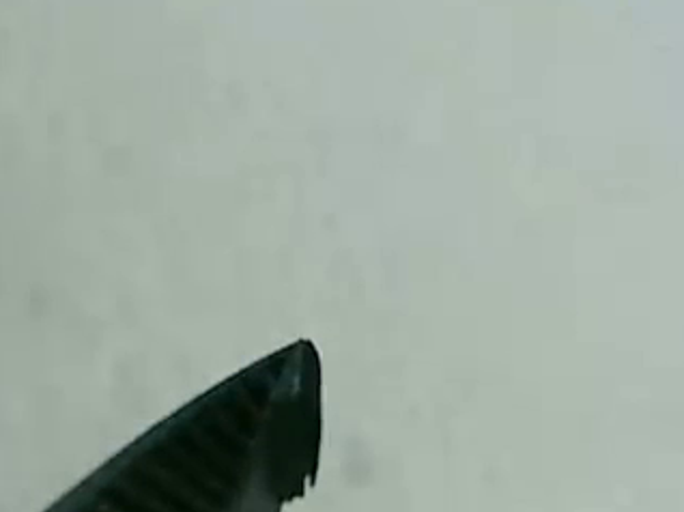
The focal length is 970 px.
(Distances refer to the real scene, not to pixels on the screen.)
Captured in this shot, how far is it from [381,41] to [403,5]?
0.052 ft

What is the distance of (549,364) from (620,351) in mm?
26

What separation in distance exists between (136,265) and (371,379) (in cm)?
7.8

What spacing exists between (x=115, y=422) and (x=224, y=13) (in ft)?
0.418

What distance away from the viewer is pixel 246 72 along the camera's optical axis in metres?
0.302

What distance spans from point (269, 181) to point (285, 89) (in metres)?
0.030

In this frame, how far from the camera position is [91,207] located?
284 millimetres

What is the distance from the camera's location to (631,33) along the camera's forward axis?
0.339 meters

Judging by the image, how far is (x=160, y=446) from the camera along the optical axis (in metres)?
0.109

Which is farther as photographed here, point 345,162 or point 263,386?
point 345,162

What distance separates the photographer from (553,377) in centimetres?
31.1

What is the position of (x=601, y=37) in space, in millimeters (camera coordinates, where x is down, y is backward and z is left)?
(-77, -336, -92)

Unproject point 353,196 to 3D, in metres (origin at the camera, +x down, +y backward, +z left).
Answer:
(-0.019, -0.304, -0.004)

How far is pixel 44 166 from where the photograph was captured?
283 mm

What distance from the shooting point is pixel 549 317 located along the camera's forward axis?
0.314 meters

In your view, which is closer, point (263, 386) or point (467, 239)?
point (263, 386)

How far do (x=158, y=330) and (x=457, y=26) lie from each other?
0.140 meters

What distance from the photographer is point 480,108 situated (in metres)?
0.320

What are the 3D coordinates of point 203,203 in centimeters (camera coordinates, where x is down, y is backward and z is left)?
(-1.6, -29.2, 4.1)

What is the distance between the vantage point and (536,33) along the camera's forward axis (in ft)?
1.080

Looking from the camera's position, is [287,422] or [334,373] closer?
[287,422]
